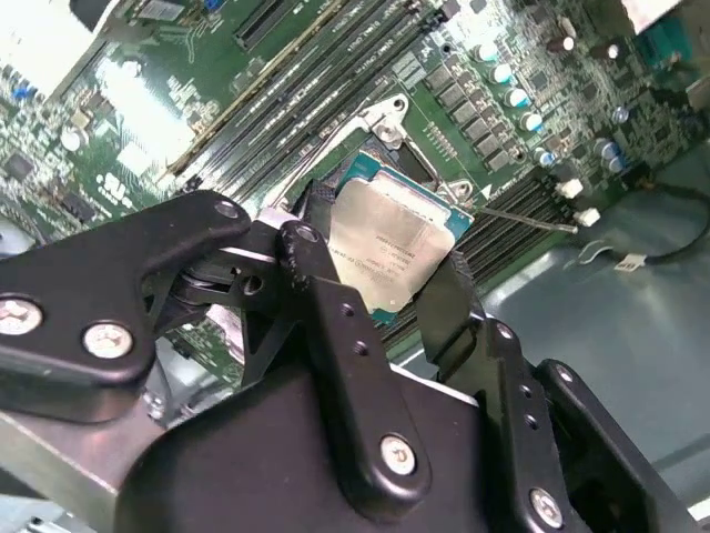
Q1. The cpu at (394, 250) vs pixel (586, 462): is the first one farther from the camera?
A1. Yes.

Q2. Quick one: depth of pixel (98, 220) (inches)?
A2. 9.2 inches.

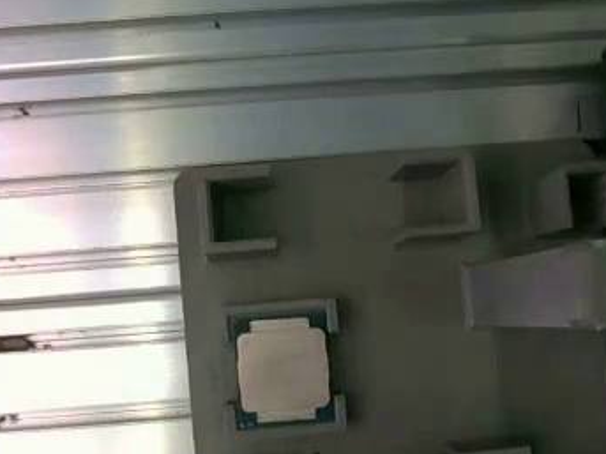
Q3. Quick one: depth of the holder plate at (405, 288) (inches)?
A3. 13.7 inches.

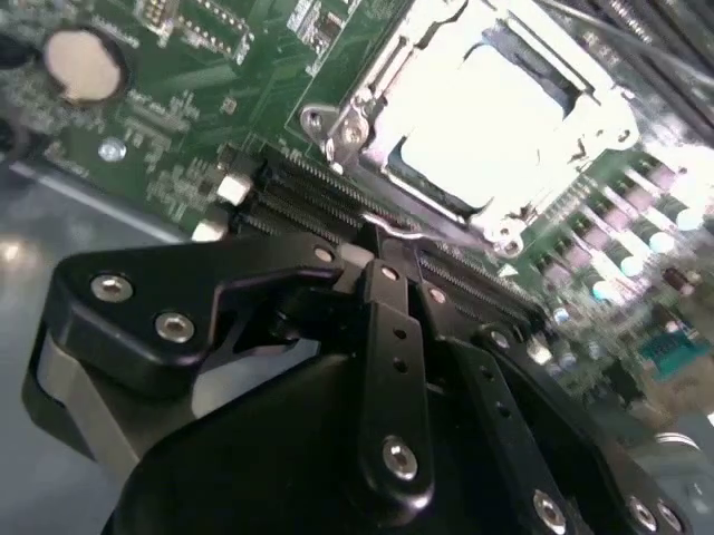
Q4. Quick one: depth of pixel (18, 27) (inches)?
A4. 5.1 inches.

